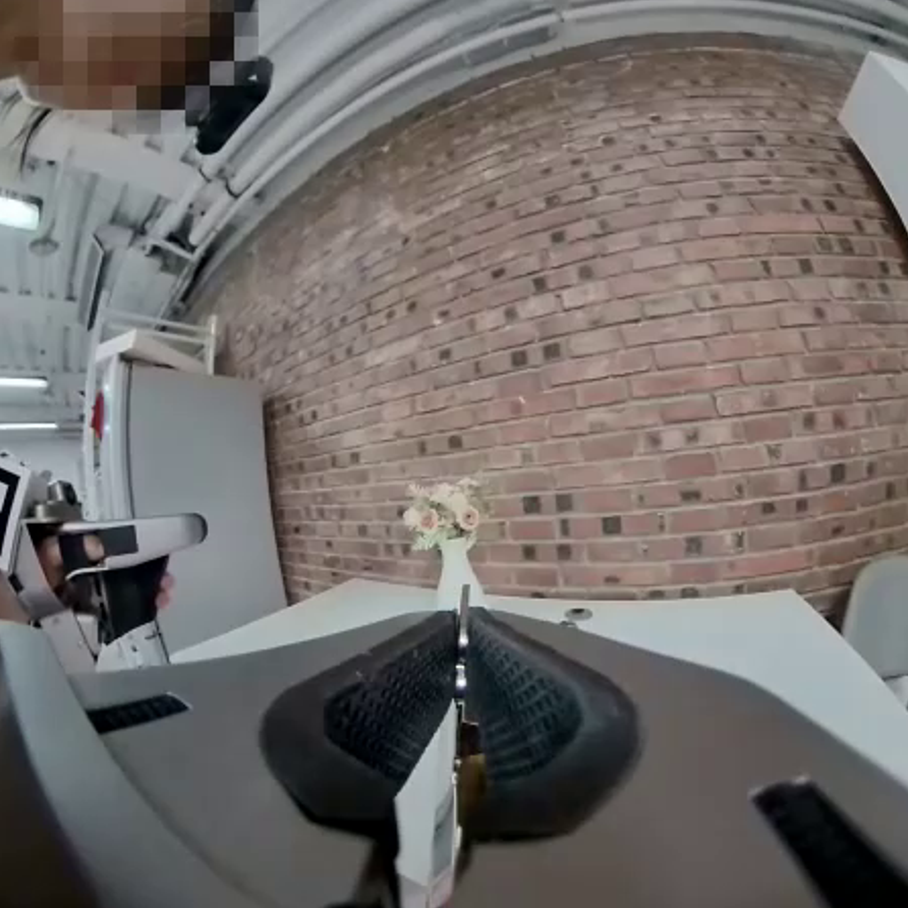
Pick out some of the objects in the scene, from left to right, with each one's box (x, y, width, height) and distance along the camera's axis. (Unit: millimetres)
- flower bouquet: [403, 478, 84, 133]; 563 mm
- white vase: [436, 537, 49, 74]; 607 mm

